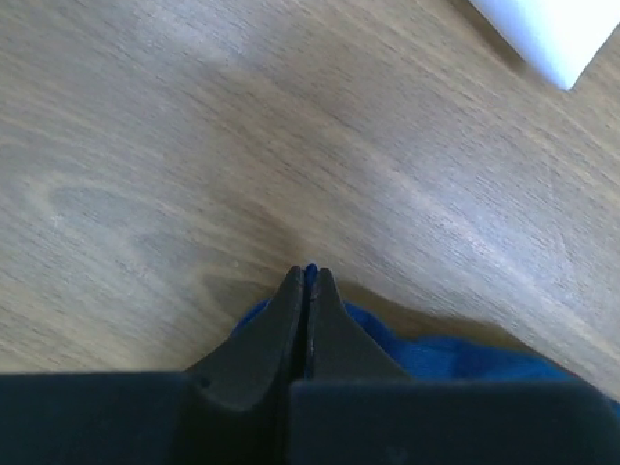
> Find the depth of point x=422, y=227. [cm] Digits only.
16.7
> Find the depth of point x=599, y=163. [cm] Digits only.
16.6
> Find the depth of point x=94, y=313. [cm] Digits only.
16.6
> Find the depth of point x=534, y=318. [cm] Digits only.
17.8
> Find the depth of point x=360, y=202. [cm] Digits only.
16.3
